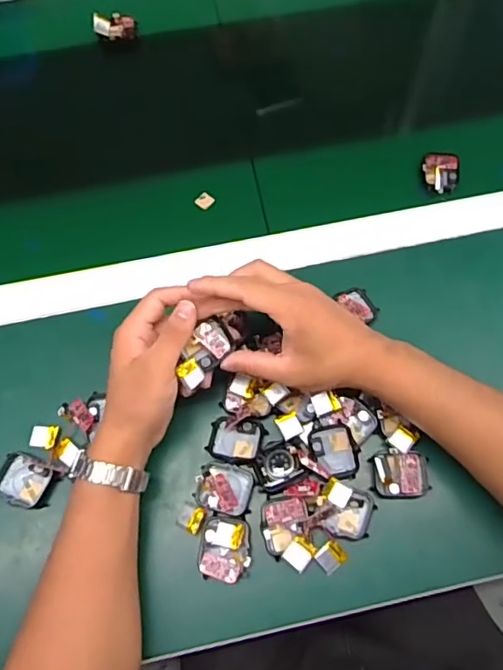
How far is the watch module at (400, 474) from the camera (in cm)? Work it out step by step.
Edges: (372, 473), (427, 473)
True size ~ 4.6 cm
Apparent size = 427 - 372 = 55 px
Focal length ~ 530 px
Depth = focal length * true size / apparent size = 530 * 4.6 / 55 = 44.3 cm
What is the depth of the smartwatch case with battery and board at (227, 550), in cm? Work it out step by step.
Edges: (224, 516), (224, 583)
True size ~ 5.3 cm
Apparent size = 583 - 516 = 67 px
Depth = focal length * true size / apparent size = 530 * 5.3 / 67 = 41.9 cm
